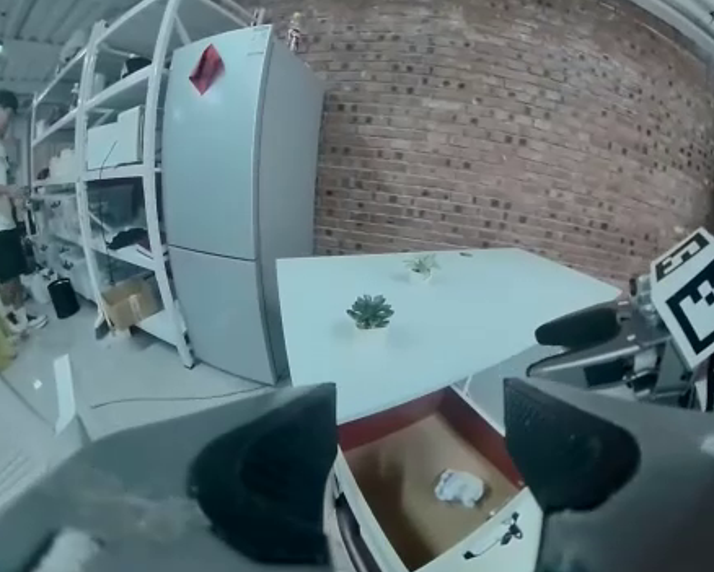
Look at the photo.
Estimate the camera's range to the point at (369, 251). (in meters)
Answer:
1.398 m
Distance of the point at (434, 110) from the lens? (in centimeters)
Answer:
98.8 cm
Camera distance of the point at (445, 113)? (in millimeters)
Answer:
978 mm
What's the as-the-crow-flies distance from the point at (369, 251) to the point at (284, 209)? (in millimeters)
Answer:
538 mm
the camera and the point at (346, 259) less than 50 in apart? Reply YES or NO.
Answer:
YES
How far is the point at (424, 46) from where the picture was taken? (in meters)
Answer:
0.863 m
